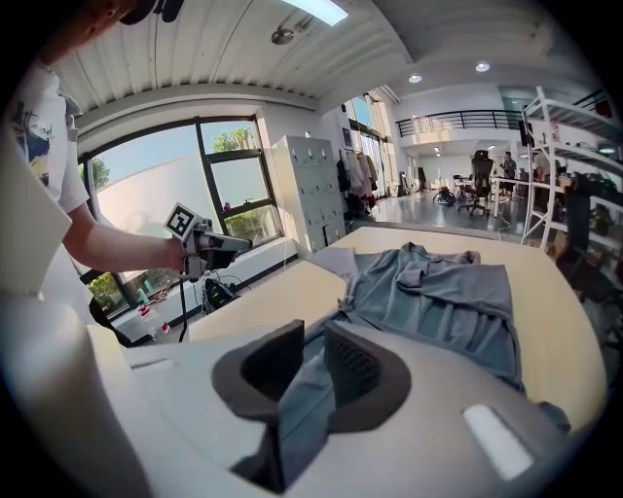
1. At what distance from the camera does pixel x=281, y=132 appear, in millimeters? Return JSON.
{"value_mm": 1970}
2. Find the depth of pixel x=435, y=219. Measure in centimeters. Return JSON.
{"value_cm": 223}
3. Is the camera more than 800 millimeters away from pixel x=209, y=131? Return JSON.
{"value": true}
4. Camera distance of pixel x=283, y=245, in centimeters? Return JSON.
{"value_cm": 236}
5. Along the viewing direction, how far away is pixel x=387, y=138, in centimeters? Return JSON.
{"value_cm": 485}
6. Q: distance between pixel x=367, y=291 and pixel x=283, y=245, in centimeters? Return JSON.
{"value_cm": 211}
